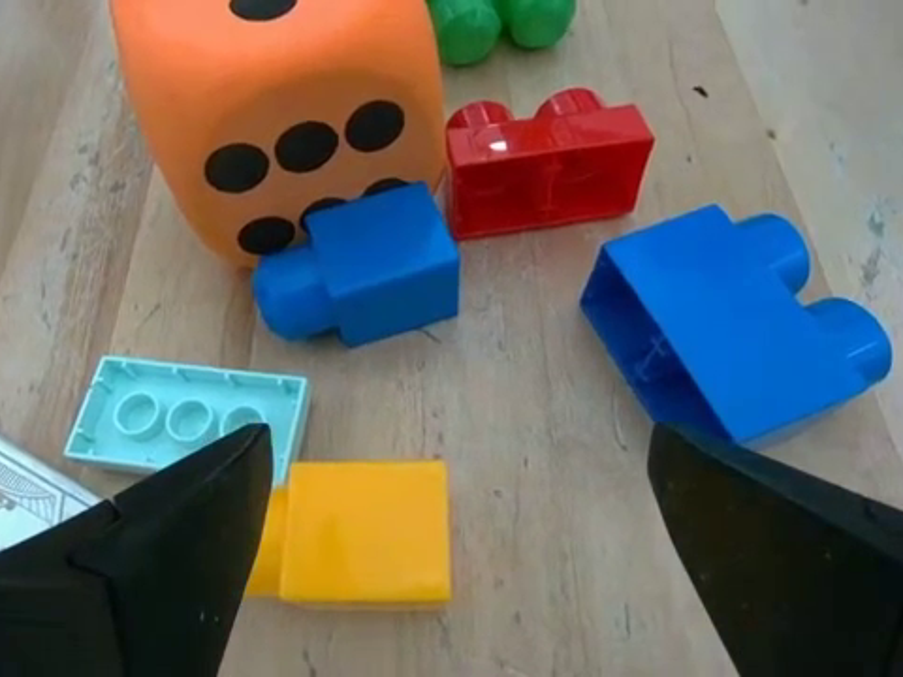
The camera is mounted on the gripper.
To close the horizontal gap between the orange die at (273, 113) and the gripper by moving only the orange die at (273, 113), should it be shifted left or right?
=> Right.
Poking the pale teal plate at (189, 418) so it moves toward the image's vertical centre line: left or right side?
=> Left.
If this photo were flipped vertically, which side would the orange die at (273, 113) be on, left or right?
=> Left.
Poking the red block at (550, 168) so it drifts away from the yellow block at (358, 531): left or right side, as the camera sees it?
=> Left.
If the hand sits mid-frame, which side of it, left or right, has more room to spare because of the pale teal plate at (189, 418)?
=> Right.
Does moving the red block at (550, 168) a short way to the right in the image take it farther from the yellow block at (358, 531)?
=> Yes.
